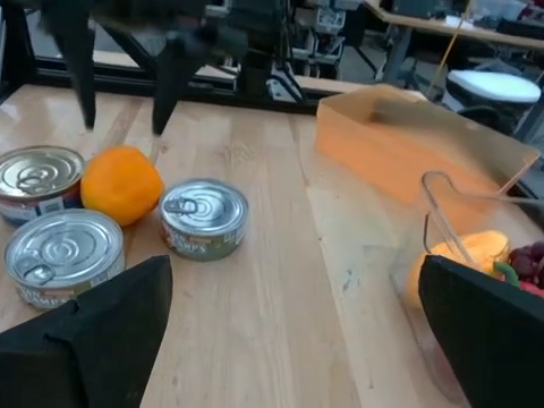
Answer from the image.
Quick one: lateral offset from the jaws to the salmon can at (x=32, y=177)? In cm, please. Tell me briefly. Close to 22.0 centimetres to the left.
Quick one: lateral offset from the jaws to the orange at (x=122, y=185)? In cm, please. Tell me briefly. Close to 13.2 centimetres to the left.
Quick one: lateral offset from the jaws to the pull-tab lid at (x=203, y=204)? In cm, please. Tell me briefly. Close to 6.4 centimetres to the left.
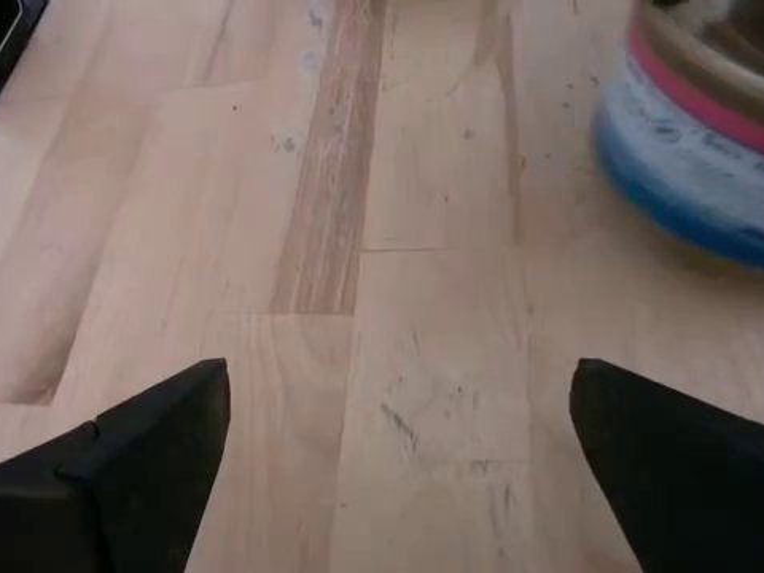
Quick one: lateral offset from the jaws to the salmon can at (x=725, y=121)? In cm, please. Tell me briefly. Close to 6.9 centimetres to the right.
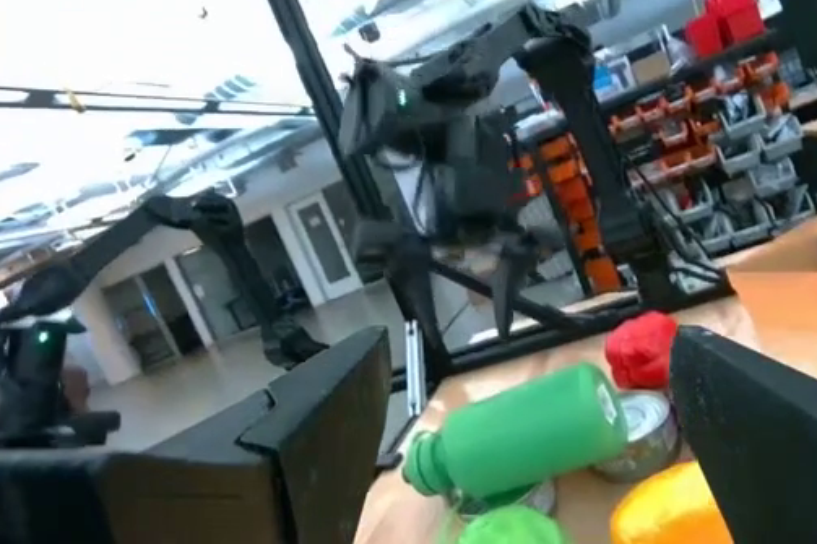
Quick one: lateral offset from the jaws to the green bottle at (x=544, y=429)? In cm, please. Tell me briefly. Close to 3.8 centimetres to the right.
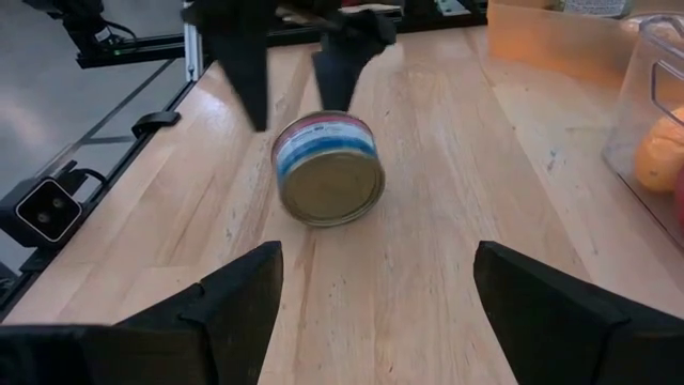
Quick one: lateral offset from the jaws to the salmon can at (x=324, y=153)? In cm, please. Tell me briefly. Close to 2.4 centimetres to the left.
